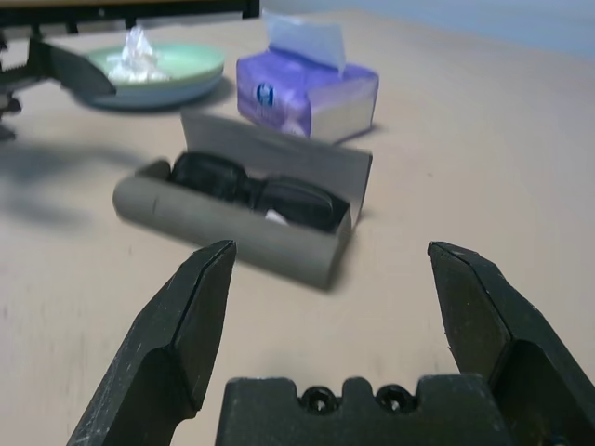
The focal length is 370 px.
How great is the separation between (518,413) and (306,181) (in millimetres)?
189

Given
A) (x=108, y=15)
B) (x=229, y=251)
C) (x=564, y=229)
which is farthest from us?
(x=108, y=15)

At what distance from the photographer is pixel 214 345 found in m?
0.10

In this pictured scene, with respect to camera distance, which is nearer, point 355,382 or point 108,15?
point 355,382

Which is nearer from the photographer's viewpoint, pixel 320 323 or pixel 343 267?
pixel 320 323

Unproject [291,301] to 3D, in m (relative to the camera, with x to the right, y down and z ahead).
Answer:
(-0.002, 0.045, 0.201)

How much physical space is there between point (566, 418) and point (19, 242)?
0.857 feet

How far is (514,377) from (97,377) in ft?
0.52

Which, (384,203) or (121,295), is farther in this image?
(384,203)

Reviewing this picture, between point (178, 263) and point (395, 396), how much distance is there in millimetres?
174

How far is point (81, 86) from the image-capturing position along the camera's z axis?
250mm

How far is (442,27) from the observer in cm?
105.6

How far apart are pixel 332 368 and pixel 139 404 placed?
0.12 metres

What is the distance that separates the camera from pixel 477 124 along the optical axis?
17.53 inches

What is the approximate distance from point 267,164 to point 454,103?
353 millimetres

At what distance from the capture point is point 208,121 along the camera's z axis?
269mm

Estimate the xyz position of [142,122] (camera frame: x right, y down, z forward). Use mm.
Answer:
(-153, -98, 365)

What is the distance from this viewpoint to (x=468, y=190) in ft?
1.04

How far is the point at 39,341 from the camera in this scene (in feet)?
0.55

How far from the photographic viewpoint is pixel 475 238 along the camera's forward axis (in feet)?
0.86

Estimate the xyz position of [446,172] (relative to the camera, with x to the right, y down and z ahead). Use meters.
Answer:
(0.140, -0.044, 0.339)

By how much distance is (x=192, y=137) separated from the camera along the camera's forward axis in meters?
0.28

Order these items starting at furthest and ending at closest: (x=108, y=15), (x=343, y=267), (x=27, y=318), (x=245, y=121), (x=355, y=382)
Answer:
(x=108, y=15), (x=245, y=121), (x=343, y=267), (x=27, y=318), (x=355, y=382)
